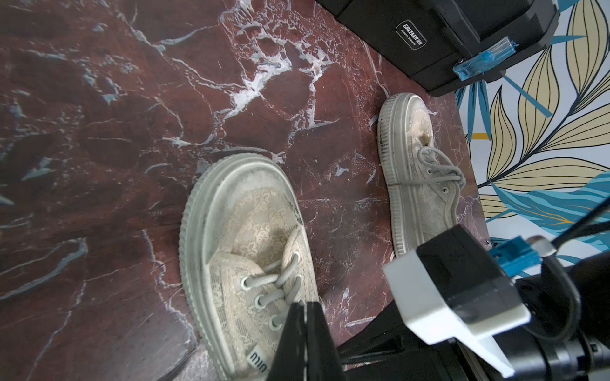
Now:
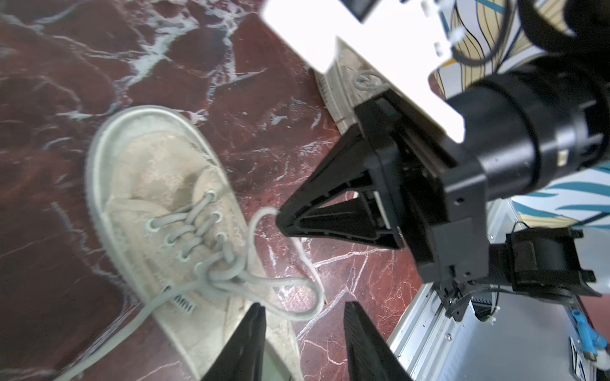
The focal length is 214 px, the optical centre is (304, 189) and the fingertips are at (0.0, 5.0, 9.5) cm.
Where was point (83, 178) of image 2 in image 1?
[177, 212]
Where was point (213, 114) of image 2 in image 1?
[290, 158]
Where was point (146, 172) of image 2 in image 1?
[244, 223]
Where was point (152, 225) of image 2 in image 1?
[245, 283]
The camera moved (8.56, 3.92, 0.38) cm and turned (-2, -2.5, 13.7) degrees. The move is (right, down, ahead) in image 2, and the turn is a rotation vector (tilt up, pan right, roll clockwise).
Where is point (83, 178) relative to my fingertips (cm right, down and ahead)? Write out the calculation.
Same point in image 1: (177, 212)
Lens distortion: small
Without the rotation = (177, 212) rotated by (2, 2.5, -13.7) degrees = (198, 232)
Shift in x = 198 - 83 = 115 px
Pixels from centre = 198 - 304 = -106 px
Depth = (focal length * move right - pixels from centre * move ahead) / shift = (214 * 8.56 - (-106) * 0.38) / 115 = (1831.84 - (-40.28)) / 115 = 1872.12 / 115 = 16.3 cm
Right of the camera = (x - centre x) * depth / focal length = (83 - 304) * 16.3 / 214 = -16.8 cm
Down from the camera = (y - centre y) * depth / focal length = (178 - 189) * 16.3 / 214 = -0.8 cm
From the fingertips = (right, down, depth) - fingertips = (-16.8, -0.8, 16.3) - (0.0, 5.0, 9.5) = (-16.8, -5.8, 6.8) cm
Would the fingertips close on that exact spot? no
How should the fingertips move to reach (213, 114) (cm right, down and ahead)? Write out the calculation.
Same point in image 1: (290, 158)
Lens distortion: small
Without the rotation = (290, 158) rotated by (2, 2.5, -13.7) degrees = (291, 154)
Shift in x = 291 - 213 = 78 px
Pixels from centre = 291 - 304 = -13 px
Depth = (focal length * move right - pixels from centre * move ahead) / shift = (214 * 8.56 - (-13) * 0.38) / 78 = (1831.84 - (-4.94)) / 78 = 1836.78 / 78 = 23.5 cm
Right of the camera: about -10.0 cm
Down from the camera: about -7.7 cm
From the fingertips = (right, down, depth) - fingertips = (-10.0, -7.7, 23.5) - (0.0, 5.0, 9.5) = (-10.0, -12.7, 14.0) cm
Would the fingertips close on that exact spot? no
